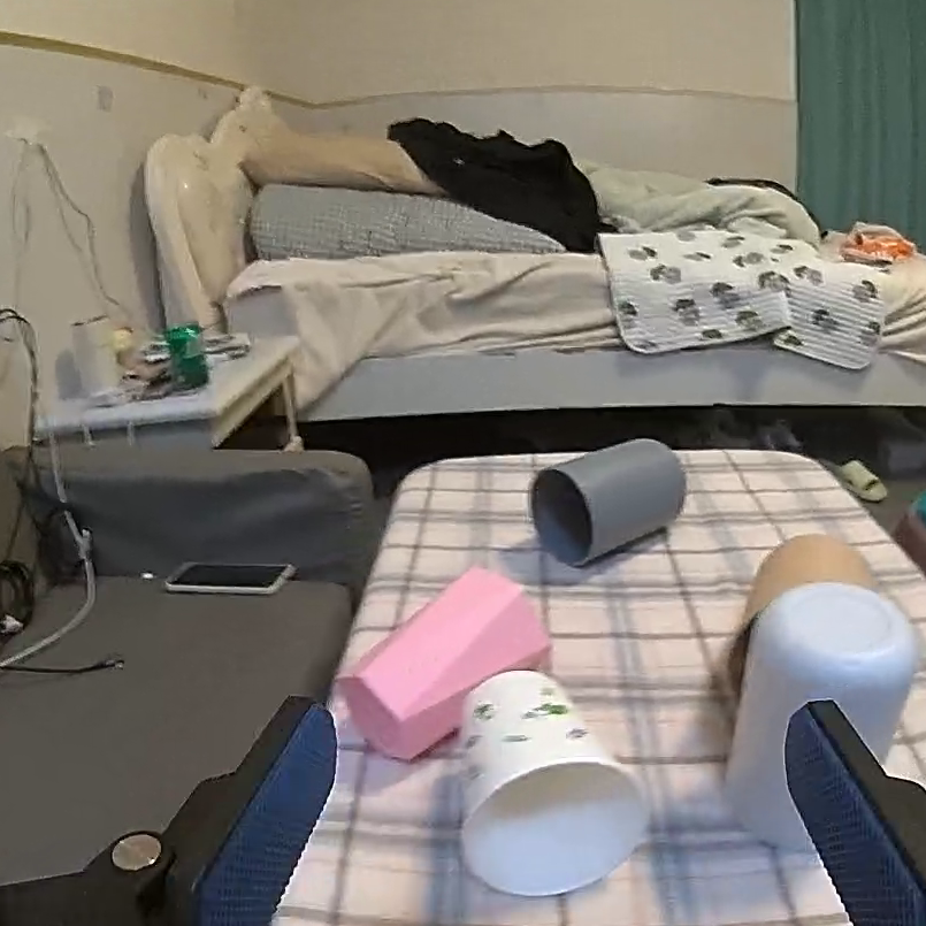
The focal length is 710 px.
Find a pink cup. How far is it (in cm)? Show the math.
Pixel: (441, 660)
Opposite edges: (358, 731), (531, 599)
Apparent size = sqrt((531 - 358)**2 + (731 - 599)**2) = 218 px
True size ~ 10.9 cm
Distance = focal length * true size / apparent size = 710 * 10.9 / 218 = 35.5 cm
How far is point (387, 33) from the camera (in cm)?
243.6
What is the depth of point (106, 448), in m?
0.88
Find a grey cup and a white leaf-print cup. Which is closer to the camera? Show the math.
Grey cup: at (609, 498), depth ~ 47.6 cm
White leaf-print cup: at (543, 788), depth ~ 24.5 cm
Depths: 24.5 < 47.6
Answer: white leaf-print cup
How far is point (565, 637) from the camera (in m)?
0.42
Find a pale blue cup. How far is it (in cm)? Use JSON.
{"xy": [838, 651], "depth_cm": 24.2}
